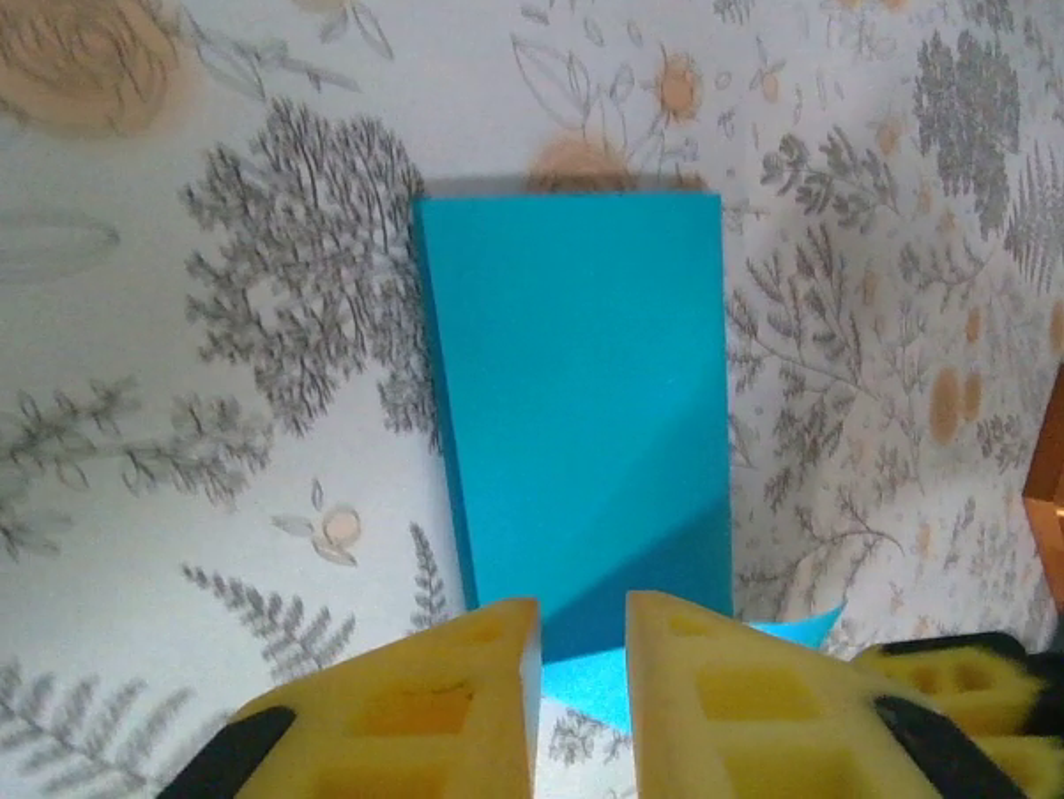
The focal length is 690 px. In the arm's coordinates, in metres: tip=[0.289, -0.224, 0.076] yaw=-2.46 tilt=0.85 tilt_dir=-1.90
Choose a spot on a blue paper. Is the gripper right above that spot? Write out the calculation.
Blue paper: pixel (575, 304)
Where the gripper would land: (371, 542)
Offset right in the image ≈ 0.046 m
Offset up in the image ≈ 0.047 m
Image right, in the arm's axes = (cos(yaw), sin(yaw)) = (cos(-2.46), sin(-2.46)) = (-0.777, -0.630)
Image up, in the arm's axes = (-sin(yaw), cos(yaw)) = (0.630, -0.777)
Move = offset right × image right + offset up × image up = 0.046 × (-0.777, -0.630) + 0.047 × (0.630, -0.777) = (-0.006, -0.065) m
New position = tip + move = (0.289, -0.224) + (-0.006, -0.065) = (0.283, -0.289) m
Length of the move = √((-0.006)² + (-0.065)²) = 0.065 m
Lined up (within 0.02 m)? 0.065 ≥ 0.02, so no
